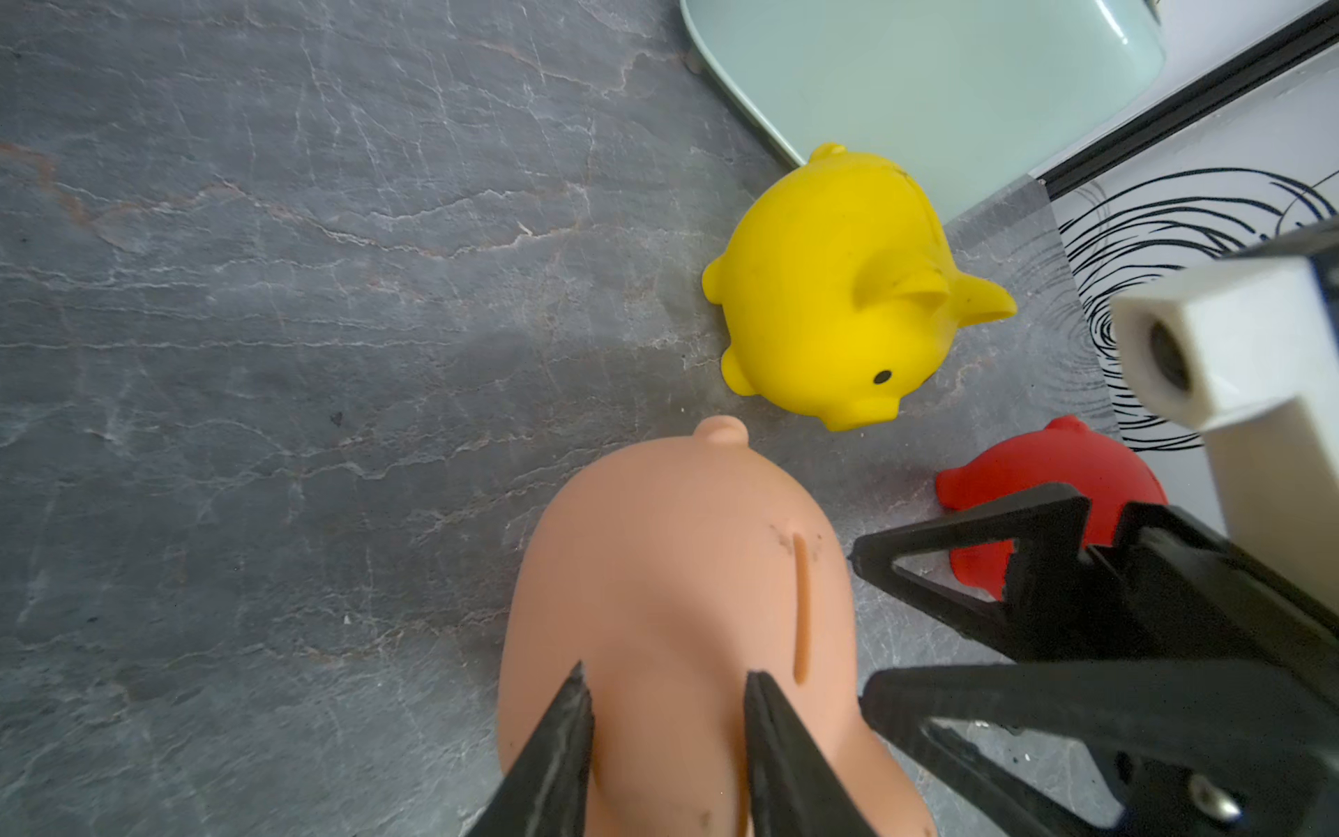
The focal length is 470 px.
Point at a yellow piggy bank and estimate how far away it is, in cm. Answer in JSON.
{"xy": [848, 300], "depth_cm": 18.4}
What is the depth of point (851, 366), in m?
0.193
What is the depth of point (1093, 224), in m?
0.628
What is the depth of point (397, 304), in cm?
17.8
